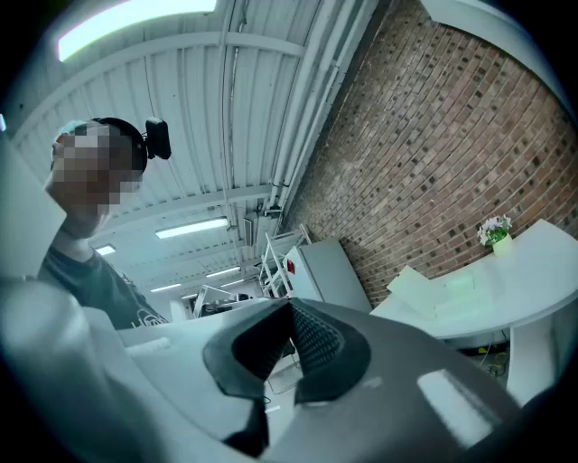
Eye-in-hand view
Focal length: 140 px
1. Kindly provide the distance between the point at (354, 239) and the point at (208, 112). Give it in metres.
2.097 m
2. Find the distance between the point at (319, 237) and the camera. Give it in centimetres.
194.4 cm
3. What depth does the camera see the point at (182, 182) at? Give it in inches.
64.0 in
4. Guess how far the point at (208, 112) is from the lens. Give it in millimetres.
1079 mm
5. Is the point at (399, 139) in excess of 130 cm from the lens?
no
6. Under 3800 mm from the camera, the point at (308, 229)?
yes
